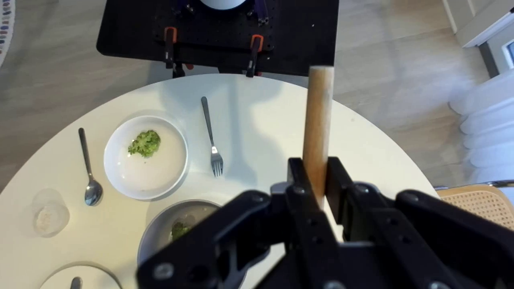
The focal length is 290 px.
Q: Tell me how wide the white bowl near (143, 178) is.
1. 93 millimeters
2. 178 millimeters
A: 2
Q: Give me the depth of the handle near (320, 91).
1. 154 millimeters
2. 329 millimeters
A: 1
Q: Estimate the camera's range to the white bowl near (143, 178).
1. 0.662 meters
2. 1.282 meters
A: 1
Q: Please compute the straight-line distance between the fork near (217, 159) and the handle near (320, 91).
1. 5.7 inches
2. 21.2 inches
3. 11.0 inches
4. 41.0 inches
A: 2
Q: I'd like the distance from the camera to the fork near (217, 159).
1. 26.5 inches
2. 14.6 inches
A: 1
